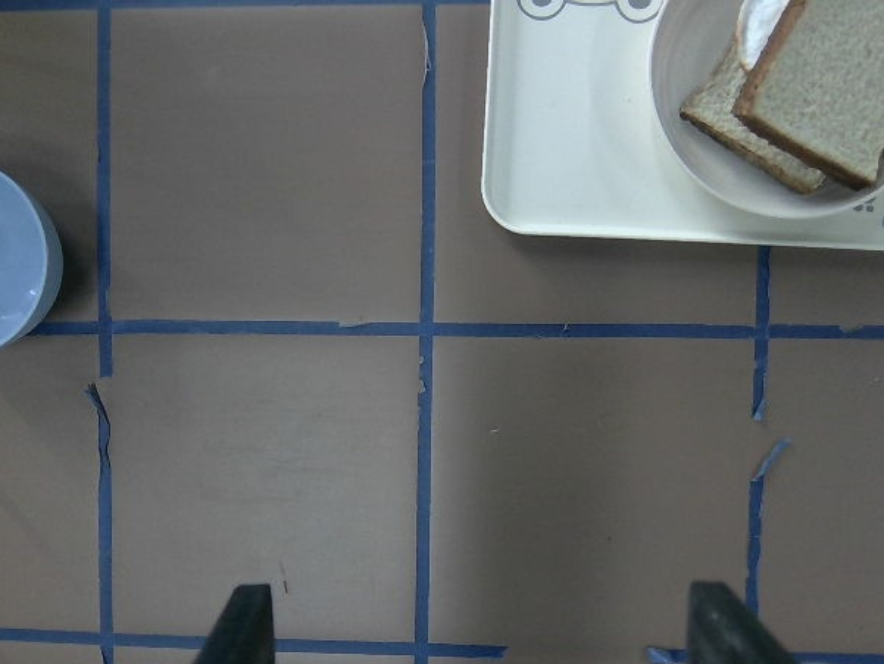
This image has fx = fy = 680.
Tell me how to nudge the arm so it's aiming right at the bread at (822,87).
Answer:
24.4 cm right; 19.8 cm up.
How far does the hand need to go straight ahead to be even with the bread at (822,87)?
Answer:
30.4 cm.
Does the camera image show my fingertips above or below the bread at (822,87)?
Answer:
Below.
